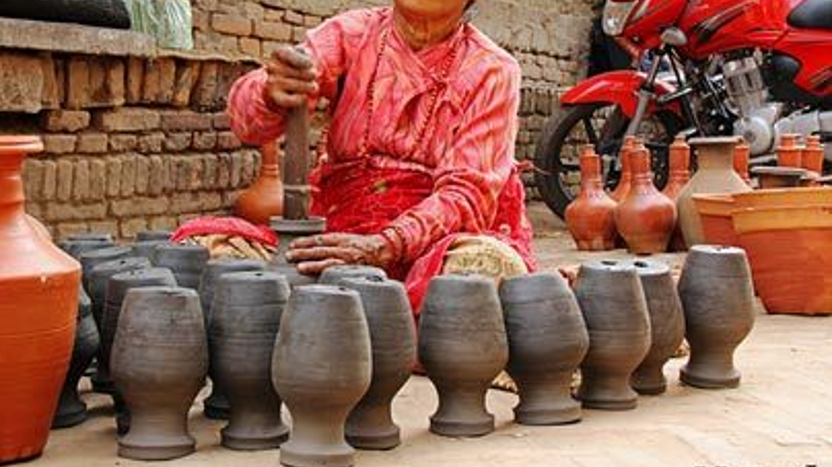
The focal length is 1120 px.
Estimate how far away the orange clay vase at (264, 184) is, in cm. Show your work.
Edges: (278, 141), (239, 217)
Actual size ~ 36.1 cm
Size in the image = sqrt((278 - 239)**2 + (217 - 141)**2) = 85 px
Distance = focal length * actual size / size in the image = 1120 * 36.1 / 85 = 475.7 cm
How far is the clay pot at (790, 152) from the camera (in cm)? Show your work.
Edges: (788, 133), (788, 167)
Actual size ~ 15.0 cm
Size in the image = 167 - 133 = 34 px
Distance = focal length * actual size / size in the image = 1120 * 15.0 / 34 = 494.1 cm
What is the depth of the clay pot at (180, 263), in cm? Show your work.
Edges: (153, 253), (203, 270)
Actual size ~ 12.0 cm
Size in the image = sqrt((203 - 153)**2 + (270 - 253)**2) = 53 px
Distance = focal length * actual size / size in the image = 1120 * 12.0 / 53 = 253.6 cm
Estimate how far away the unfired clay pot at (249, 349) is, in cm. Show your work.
Edges: (249, 271), (249, 450)
Actual size ~ 33.3 cm
Size in the image = 450 - 271 = 179 px
Distance = focal length * actual size / size in the image = 1120 * 33.3 / 179 = 208.4 cm
